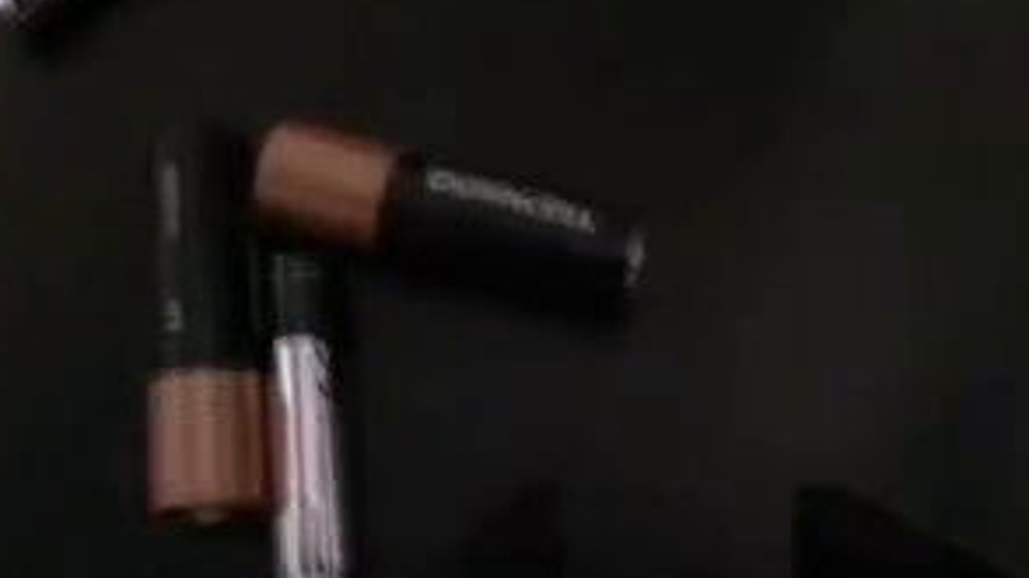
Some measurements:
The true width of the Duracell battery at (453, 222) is 1.4cm.
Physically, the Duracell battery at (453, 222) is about 5.1cm in length.
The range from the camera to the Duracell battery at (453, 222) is 14.2cm.
